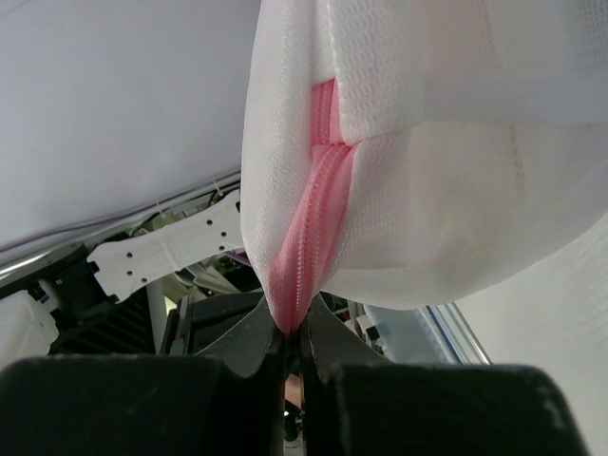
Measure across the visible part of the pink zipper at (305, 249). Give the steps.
Physical span ~ 5.5 cm
Opposite edges: (285, 333), (338, 111)
Apparent span = sqrt((338 - 285)**2 + (333 - 111)**2) = 228 px
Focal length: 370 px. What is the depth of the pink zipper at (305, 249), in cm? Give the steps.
Distance = focal length * physical span / apparent span = 370 * 5.5 / 228 = 8.9 cm
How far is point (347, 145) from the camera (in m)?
0.092
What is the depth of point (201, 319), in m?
0.209
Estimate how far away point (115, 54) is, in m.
0.578
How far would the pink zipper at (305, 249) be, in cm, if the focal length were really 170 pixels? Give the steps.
Distance = focal length * physical span / apparent span = 170 * 5.5 / 228 = 4.1 cm
